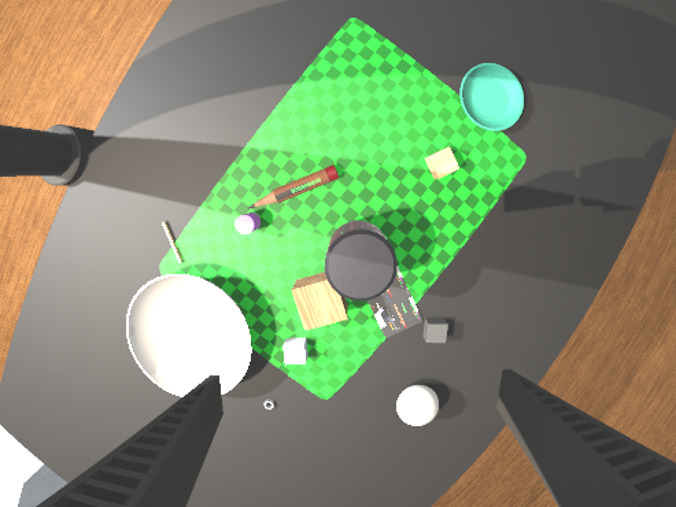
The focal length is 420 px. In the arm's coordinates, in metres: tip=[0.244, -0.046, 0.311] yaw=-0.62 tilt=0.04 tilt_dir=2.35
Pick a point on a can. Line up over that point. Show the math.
Can: at (359, 262)
Going straight down, the gripper lands at: (352, 264)
Gap right in the picture ≈ 0.007 m
Gap up in the picture ≈ 0.002 m
Picture right, in the arm's axes = (cos(yaw), sin(yaw)) = (cos(-0.62), sin(-0.62)) = (0.814, -0.581)
Picture up, in the arm's axes = (-sin(yaw), cos(yaw)) = (0.581, 0.814)
Move = gap right · picture right + gap up · picture up = 0.007 · (0.814, -0.581) + 0.002 · (0.581, 0.814) = (0.007, -0.002) m
Target = tip + move = (0.244, -0.046) + (0.007, -0.002) = (0.251, -0.048) m
Length of the move = √(0.007² + (-0.002)²) = 0.007 m
Lined up before moving (within 0.02 m)? 0.007 < 0.02, so yes
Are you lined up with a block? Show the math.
Block: at (318, 302)
Going straight down, the gripper lands at: (352, 264)
Gap right in the picture ≈ -0.038 m
Gap up in the picture ≈ -0.057 m
Picture right, in the arm's axes = (cos(yaw), sin(yaw)) = (cos(-0.62), sin(-0.62)) = (0.814, -0.581)
Picture up, in the arm's axes = (-sin(yaw), cos(yaw)) = (0.581, 0.814)
Move = gap right · picture right + gap up · picture up = -0.038 · (0.814, -0.581) + (-0.057) · (0.581, 0.814) = (-0.064, -0.024) m
Target = tip + move = (0.244, -0.046) + (-0.064, -0.024) = (0.180, -0.070) m
Length of the move = √((-0.064)² + (-0.024)²) = 0.068 m
Lined up (within 0.02 m)? 0.068 ≥ 0.02, so no
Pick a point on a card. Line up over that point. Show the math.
Card: at (395, 307)
Going straight down, the gripper lands at: (352, 264)
Gap right in the picture ≈ 0.059 m
Gap up in the picture ≈ -0.079 m
Picture right, in the arm's axes = (cos(yaw), sin(yaw)) = (cos(-0.62), sin(-0.62)) = (0.814, -0.581)
Picture up, in the arm's axes = (-sin(yaw), cos(yaw)) = (0.581, 0.814)
Move = gap right · picture right + gap up · picture up = 0.059 · (0.814, -0.581) + (-0.079) · (0.581, 0.814) = (0.002, -0.099) m
Target = tip + move = (0.244, -0.046) + (0.002, -0.099) = (0.246, -0.145) m
Length of the move = √(0.002² + (-0.099)²) = 0.099 m
Lined up before moving (within 0.02 m)? 0.099 ≥ 0.02, so no
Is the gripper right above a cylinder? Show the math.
Cylinder: at (247, 222)
Going straight down, the gripper lands at: (352, 264)
Gap right in the picture ≈ -0.123 m
Gap up in the picture ≈ 0.034 m
Picture right, in the arm's axes = (cos(yaw), sin(yaw)) = (cos(-0.62), sin(-0.62)) = (0.814, -0.581)
Picture up, in the arm's axes = (-sin(yaw), cos(yaw)) = (0.581, 0.814)
Move = gap right · picture right + gap up · picture up = -0.123 · (0.814, -0.581) + 0.034 · (0.581, 0.814) = (-0.080, 0.099) m
Target = tip + move = (0.244, -0.046) + (-0.080, 0.099) = (0.164, 0.053) m
Length of the move = √((-0.080)² + 0.099²) = 0.127 m
Lined up (within 0.02 m)? 0.127 ≥ 0.02, so no
